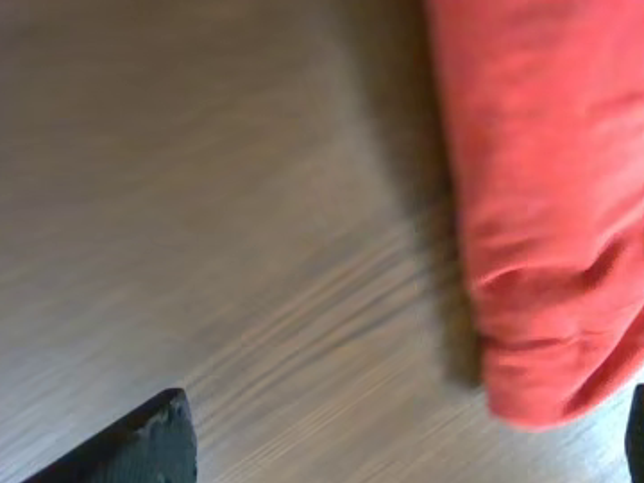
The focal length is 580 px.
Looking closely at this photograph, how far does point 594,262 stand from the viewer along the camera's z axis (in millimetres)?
218

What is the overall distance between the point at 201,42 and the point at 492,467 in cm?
24.6

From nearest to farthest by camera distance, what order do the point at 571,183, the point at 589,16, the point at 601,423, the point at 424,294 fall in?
1. the point at 589,16
2. the point at 571,183
3. the point at 424,294
4. the point at 601,423

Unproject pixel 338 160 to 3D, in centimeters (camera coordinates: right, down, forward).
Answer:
(0.7, -3.1, 21.8)

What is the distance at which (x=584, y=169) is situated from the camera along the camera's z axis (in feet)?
0.651

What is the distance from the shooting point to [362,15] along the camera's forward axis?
0.201 m

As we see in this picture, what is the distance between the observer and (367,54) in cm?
20.6

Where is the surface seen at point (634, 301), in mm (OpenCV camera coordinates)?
(131, 26, 228)

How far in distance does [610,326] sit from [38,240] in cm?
21.8

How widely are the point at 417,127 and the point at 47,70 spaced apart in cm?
12.4

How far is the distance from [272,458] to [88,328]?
0.314ft

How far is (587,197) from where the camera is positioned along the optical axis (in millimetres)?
204

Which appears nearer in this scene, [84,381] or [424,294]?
[84,381]

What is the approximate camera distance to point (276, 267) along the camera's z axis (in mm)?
228

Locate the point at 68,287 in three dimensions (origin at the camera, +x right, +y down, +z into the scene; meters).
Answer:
(-0.084, 0.015, 0.213)

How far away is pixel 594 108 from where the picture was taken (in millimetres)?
189

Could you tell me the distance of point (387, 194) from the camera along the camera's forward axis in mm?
228

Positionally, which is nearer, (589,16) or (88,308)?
(589,16)

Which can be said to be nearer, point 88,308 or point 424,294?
point 88,308

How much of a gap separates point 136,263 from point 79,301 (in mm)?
22

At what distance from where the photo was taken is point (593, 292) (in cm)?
22.2

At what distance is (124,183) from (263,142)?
4.8cm

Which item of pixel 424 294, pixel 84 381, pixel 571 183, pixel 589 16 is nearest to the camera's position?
pixel 589 16
